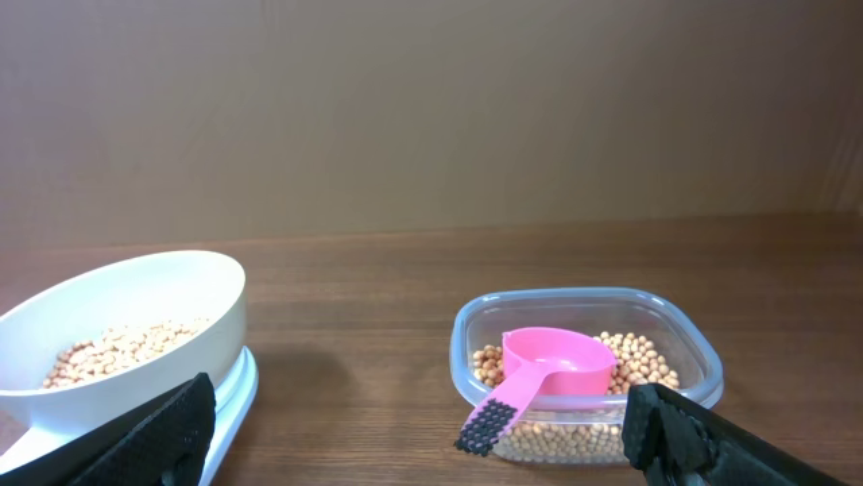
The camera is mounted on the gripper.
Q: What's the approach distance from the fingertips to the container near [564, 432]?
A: 11.6 centimeters ahead.
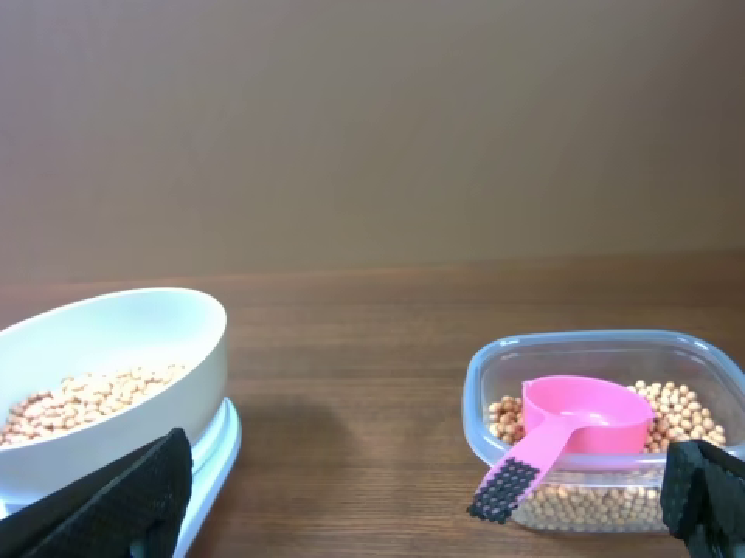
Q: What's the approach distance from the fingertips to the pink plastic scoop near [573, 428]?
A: 13.2 centimeters ahead.
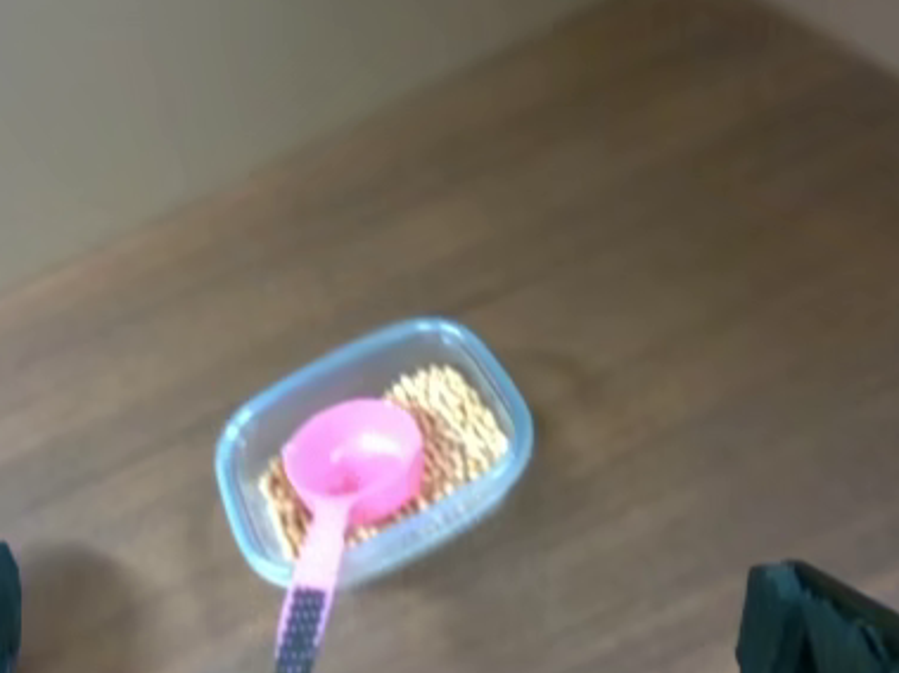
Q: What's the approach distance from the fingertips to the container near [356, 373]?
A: 31.2 centimeters ahead.
